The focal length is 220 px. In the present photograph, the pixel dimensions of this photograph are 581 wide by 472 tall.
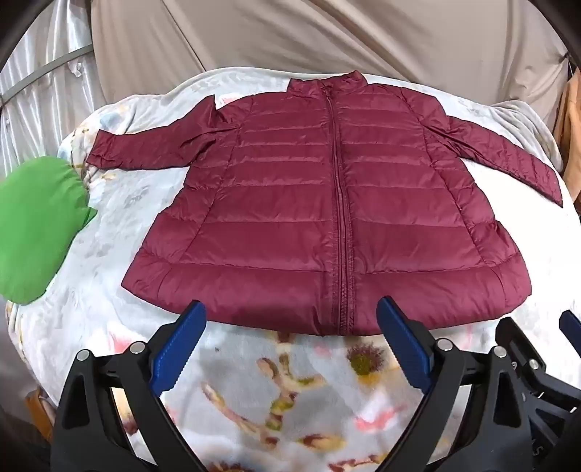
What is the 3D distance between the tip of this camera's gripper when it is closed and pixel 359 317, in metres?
0.089

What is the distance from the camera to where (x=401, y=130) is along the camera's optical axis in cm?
37.5

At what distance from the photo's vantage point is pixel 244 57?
47.1 cm

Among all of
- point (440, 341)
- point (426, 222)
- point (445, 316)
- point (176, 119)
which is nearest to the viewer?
point (440, 341)

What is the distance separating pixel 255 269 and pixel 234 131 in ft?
1.071

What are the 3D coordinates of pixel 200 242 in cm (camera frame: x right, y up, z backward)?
(-10.3, -0.4, -24.5)

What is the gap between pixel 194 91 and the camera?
492 mm

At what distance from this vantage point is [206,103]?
0.398 metres

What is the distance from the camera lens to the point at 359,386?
6.14 inches

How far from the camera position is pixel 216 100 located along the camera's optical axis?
0.480 metres

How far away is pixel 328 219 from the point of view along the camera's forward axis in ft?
0.842

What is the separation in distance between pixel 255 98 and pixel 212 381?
56.9 centimetres

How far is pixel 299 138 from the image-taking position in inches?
14.99

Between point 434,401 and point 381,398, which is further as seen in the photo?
point 381,398

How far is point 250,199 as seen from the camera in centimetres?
28.6

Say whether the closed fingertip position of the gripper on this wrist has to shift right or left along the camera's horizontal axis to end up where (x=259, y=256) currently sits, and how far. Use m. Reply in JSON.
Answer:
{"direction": "left", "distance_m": 0.031}

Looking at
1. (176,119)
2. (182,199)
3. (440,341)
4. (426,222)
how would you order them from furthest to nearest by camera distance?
(176,119) → (182,199) → (426,222) → (440,341)

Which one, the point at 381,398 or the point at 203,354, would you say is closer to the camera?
the point at 381,398

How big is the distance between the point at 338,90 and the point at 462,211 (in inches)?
15.33

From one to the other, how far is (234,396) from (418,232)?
0.865 feet

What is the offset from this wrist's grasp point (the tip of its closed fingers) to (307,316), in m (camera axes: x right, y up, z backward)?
(0.015, -0.034, -0.058)

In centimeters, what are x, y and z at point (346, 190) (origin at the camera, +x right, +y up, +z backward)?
(7.7, 6.6, -29.2)

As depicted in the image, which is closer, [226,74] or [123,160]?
[123,160]

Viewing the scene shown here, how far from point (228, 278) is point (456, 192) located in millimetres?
347

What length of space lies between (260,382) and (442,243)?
24.9 centimetres

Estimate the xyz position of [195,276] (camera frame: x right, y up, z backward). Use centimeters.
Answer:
(-9.7, -3.9, -21.3)

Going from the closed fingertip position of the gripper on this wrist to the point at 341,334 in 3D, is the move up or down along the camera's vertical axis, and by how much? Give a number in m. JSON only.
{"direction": "down", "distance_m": 0.049}
